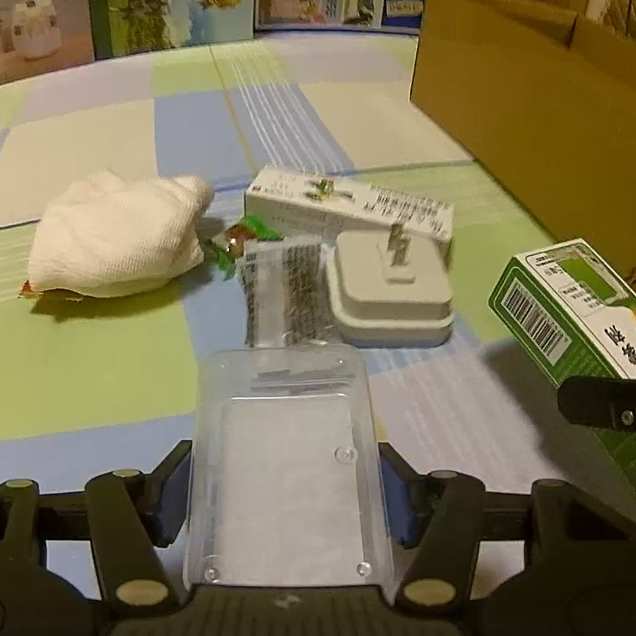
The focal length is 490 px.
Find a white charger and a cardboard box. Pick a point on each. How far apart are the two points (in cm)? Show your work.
White charger: pixel (389, 282), depth ≈ 23.5 cm
Cardboard box: pixel (611, 145), depth ≈ 23.6 cm
Difference across the image ≈ 17.3 cm
Depth difference = 23.6 - 23.5 = 0.1 cm
Distance = √(difference across the image² + depth difference²) = √(17.3² + 0.1²) = 17.3 cm
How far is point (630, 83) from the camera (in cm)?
37.0
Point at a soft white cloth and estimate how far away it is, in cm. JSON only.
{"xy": [110, 235], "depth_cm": 23.0}
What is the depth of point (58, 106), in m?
0.418
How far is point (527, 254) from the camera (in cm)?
18.8
